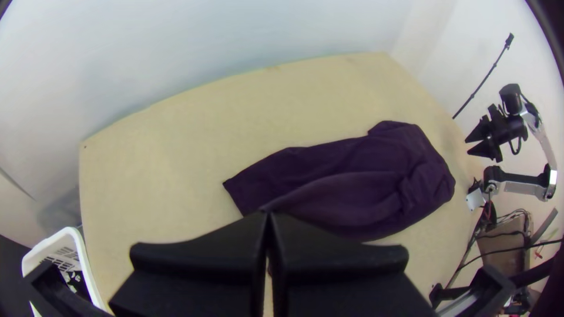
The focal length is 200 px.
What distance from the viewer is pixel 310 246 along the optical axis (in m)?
0.053

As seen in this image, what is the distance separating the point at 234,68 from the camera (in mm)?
539

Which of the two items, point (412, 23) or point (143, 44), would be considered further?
point (412, 23)

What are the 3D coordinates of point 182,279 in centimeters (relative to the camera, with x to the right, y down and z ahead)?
(-2.0, 2.8, 4.0)

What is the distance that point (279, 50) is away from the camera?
564mm

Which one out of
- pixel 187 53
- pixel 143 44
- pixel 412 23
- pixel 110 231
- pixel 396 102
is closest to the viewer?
pixel 110 231

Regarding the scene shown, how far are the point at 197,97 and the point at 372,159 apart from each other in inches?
16.91

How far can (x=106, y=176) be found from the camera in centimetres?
34.1

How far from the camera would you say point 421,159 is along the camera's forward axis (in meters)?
0.385

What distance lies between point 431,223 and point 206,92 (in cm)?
64.0

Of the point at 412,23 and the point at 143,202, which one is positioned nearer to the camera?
the point at 143,202

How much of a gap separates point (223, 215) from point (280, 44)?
0.514m

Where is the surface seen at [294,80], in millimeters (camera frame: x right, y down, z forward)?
(74, -225, 524)

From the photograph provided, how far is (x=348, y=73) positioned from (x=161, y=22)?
558 mm

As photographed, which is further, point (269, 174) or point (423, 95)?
point (423, 95)

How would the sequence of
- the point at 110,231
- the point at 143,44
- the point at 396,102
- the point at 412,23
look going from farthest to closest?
the point at 412,23 > the point at 396,102 > the point at 143,44 > the point at 110,231

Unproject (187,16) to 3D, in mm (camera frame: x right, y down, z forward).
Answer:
(-178, -324, 336)

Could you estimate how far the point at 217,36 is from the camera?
0.424 meters

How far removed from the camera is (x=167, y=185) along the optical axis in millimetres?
350

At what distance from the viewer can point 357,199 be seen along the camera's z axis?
33.2 centimetres

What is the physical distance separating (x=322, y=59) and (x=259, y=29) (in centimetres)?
24.6

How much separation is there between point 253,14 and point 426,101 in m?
0.683

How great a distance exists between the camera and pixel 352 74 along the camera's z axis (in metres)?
0.574
